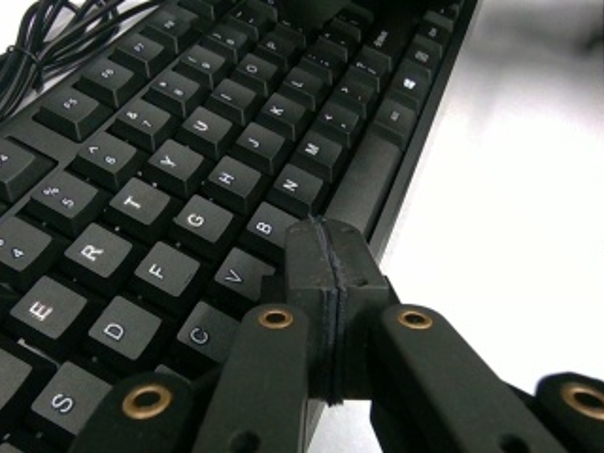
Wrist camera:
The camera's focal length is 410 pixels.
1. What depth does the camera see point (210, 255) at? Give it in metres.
0.120 metres
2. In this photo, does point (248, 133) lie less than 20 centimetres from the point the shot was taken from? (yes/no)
yes
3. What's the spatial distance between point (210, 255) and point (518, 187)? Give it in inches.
5.7 inches
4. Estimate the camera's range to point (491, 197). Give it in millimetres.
182 millimetres
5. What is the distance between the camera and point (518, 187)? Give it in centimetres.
18.8 centimetres
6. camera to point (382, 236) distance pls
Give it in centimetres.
14.1 centimetres
